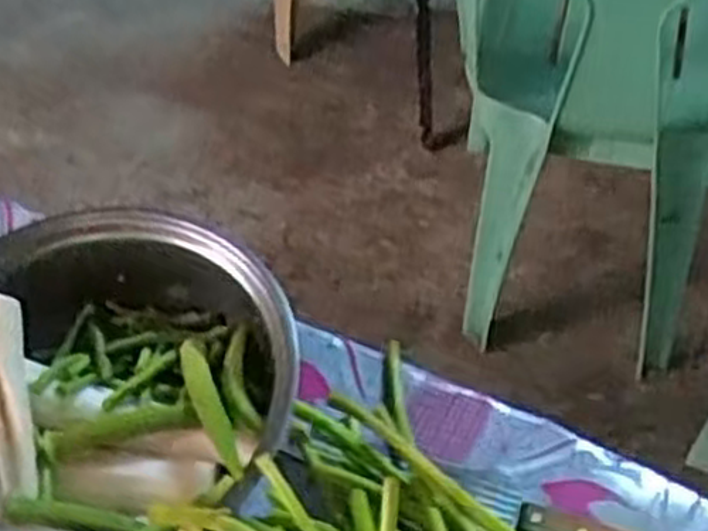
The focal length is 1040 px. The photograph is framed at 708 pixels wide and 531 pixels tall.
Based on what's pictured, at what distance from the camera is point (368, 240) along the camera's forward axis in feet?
5.749

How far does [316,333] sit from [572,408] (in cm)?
77.6

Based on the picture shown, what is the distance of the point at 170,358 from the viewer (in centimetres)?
74.4

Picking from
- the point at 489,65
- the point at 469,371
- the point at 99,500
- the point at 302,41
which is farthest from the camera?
the point at 302,41

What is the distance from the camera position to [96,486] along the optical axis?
0.692m

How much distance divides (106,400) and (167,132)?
1318 mm

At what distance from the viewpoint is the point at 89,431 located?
70.5cm

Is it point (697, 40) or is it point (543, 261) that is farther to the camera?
point (543, 261)

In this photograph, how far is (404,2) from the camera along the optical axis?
217.6 cm

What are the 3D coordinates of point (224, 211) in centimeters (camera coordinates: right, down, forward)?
(-21.9, -9.1, 176.4)

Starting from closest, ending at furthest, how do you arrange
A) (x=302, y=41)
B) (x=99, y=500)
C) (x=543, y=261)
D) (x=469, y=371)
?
(x=99, y=500) < (x=469, y=371) < (x=543, y=261) < (x=302, y=41)

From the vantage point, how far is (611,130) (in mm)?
1234

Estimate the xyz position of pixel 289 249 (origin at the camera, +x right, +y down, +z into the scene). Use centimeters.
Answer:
(-11.0, -2.6, 177.0)

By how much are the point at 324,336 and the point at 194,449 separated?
14.5 cm

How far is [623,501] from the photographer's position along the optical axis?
694 mm

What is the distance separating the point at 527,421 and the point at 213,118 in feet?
4.424

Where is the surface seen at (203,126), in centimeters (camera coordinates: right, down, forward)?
(-28.5, -26.2, 197.2)

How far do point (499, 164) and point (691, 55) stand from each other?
28.8 centimetres

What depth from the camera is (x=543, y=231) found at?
63.90 inches

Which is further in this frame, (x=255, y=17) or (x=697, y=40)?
(x=255, y=17)

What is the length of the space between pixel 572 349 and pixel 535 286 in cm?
17.3

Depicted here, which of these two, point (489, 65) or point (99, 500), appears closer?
point (99, 500)

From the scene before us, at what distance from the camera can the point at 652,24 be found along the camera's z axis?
1.070 meters
